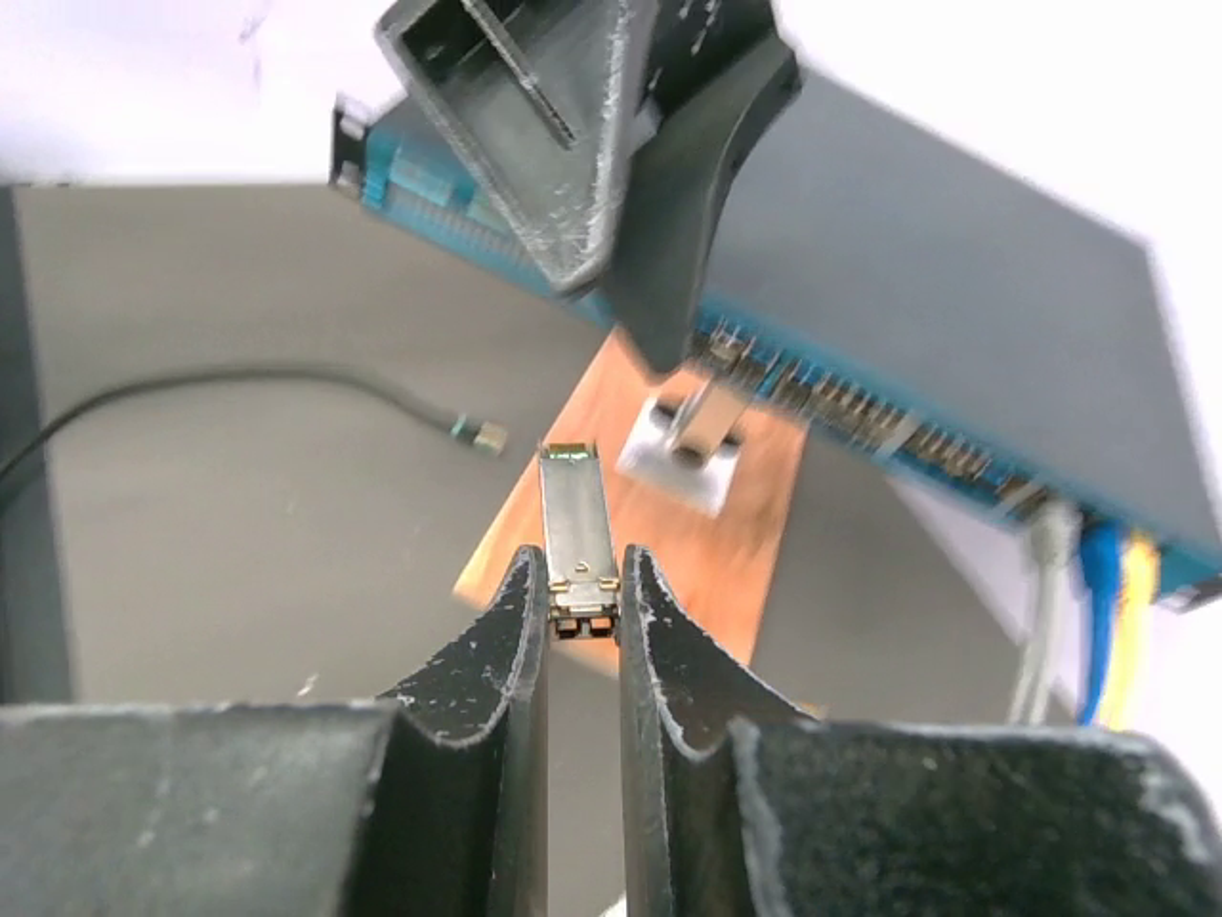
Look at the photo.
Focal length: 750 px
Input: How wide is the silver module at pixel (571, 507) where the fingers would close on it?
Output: 1.3 centimetres.
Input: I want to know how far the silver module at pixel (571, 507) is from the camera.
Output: 15.3 centimetres.
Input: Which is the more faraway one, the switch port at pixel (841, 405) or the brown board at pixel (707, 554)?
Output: The brown board.
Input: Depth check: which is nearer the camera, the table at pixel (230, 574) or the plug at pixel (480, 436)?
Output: The table.
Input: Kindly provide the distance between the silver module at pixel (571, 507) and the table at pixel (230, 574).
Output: 43.5 centimetres.
